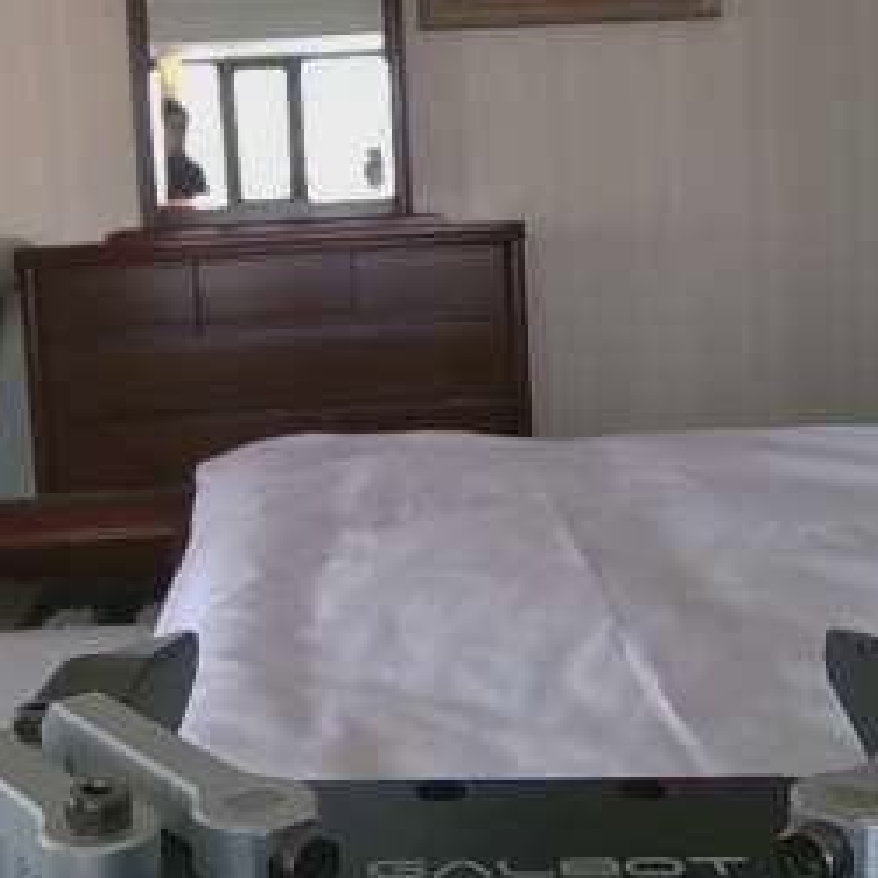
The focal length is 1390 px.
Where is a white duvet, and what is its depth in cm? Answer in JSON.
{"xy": [407, 603], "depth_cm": 105.3}
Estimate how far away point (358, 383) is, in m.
3.214
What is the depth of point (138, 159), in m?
3.538
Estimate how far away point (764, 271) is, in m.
3.756
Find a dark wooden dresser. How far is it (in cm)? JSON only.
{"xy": [180, 344], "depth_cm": 317.4}
